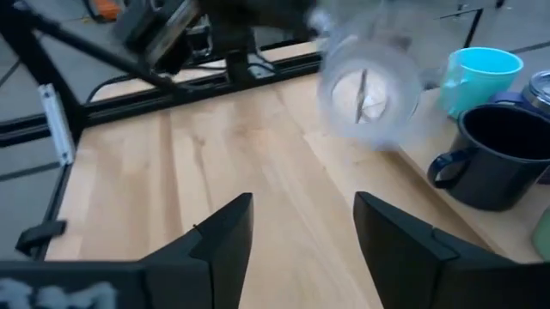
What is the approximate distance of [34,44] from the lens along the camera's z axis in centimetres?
46.9

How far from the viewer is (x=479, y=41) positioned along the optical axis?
258.0 cm

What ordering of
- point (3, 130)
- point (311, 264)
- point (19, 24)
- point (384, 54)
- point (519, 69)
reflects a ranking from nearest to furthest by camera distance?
point (384, 54), point (311, 264), point (519, 69), point (19, 24), point (3, 130)

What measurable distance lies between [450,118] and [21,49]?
726 mm

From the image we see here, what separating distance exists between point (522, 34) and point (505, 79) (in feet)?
10.501

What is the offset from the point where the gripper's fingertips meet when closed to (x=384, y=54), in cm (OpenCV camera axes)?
(4.6, -7.1, 3.5)

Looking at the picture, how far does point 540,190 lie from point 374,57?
347 mm

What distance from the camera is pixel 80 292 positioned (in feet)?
0.116

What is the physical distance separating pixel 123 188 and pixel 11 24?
0.315 metres

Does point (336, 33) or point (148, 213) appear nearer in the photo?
point (336, 33)

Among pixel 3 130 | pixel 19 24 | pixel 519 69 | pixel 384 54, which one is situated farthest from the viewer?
pixel 3 130

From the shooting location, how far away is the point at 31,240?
0.387 meters

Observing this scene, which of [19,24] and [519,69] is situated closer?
[519,69]

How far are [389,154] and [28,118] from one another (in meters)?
0.744

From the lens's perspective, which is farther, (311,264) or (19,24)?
(19,24)

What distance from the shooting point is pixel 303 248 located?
1.168 feet

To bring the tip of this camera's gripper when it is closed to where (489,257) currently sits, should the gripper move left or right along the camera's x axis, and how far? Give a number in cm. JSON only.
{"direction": "right", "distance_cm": 3.5}

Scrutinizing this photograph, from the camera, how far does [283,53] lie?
2.469 ft

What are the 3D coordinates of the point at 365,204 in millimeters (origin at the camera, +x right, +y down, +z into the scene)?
(30, 16, 92)

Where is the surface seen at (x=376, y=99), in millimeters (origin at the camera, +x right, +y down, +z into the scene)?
(54, -30, 148)

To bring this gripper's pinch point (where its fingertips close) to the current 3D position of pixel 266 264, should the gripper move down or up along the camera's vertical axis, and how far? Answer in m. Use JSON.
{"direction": "down", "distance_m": 0.118}

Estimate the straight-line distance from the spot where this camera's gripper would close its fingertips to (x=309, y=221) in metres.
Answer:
0.287

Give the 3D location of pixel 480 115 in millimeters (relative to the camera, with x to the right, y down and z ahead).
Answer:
(242, -47, 325)

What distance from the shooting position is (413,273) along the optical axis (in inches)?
2.64

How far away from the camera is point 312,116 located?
55.9 centimetres

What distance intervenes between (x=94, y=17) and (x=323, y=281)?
14.659 ft

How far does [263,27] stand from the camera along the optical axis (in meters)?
0.180
